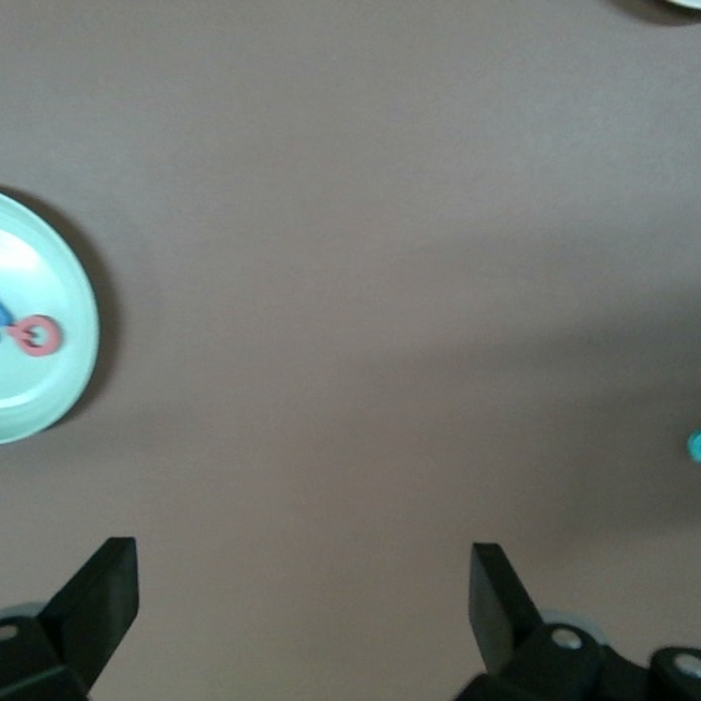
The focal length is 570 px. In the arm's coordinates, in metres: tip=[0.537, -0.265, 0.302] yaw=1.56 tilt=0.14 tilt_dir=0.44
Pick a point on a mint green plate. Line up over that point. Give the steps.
Mint green plate: at (60, 396)
Where the gripper would land: (305, 355)
Offset right in the picture ≈ -0.193 m
Offset up in the picture ≈ -0.023 m
Picture right, in the arm's axes = (cos(yaw), sin(yaw)) = (cos(1.56), sin(1.56)) = (0.011, 1.000)
Picture up, in the arm's axes = (-sin(yaw), cos(yaw)) = (-1.000, 0.011)
Move = offset right * picture right + offset up * picture up = -0.193 * (0.011, 1.000) + (-0.023) * (-1.000, 0.011) = (0.021, -0.193) m
Target = tip + move = (0.537, -0.265) + (0.021, -0.193) = (0.558, -0.458) m
Distance to move = sqrt(0.021^2 + (-0.193)^2) = 0.194 m
Lined up before moving (within 0.02 m)? 0.194 >= 0.02, so no
